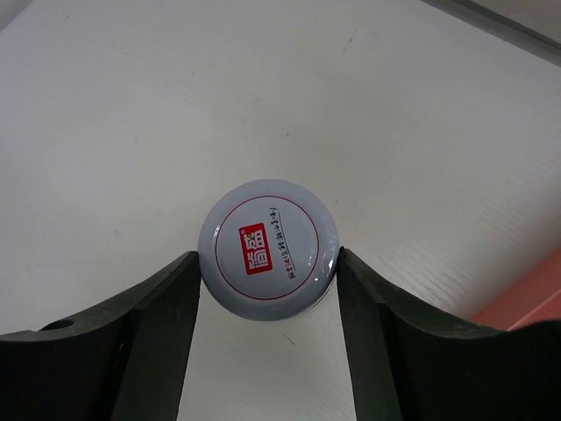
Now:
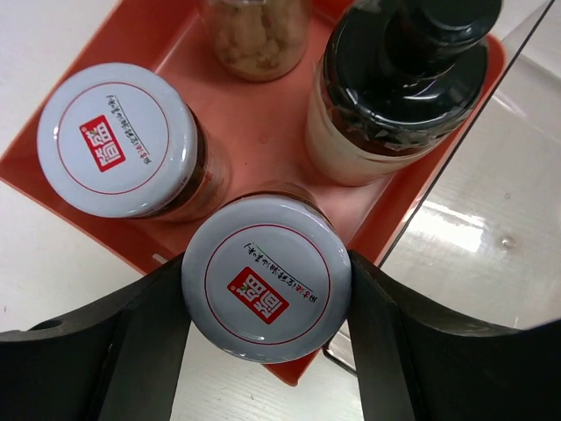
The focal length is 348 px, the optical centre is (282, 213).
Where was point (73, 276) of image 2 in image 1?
out of view
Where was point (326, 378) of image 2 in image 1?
out of view
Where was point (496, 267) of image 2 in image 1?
out of view
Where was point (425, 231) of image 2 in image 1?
out of view
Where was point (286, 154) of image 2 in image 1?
out of view
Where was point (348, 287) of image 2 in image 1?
on the gripper
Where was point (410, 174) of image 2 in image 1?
out of view
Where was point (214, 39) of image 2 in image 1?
out of view
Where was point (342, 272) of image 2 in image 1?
moved
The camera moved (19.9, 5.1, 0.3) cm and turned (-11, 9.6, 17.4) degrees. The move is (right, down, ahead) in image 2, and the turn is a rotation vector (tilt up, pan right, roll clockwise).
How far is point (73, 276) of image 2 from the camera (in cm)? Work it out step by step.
In image 1: out of view, so can't triangulate
Depth ≈ 22.7 cm
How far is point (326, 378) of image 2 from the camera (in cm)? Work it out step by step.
In image 1: out of view, so can't triangulate
Depth ≈ 22.4 cm
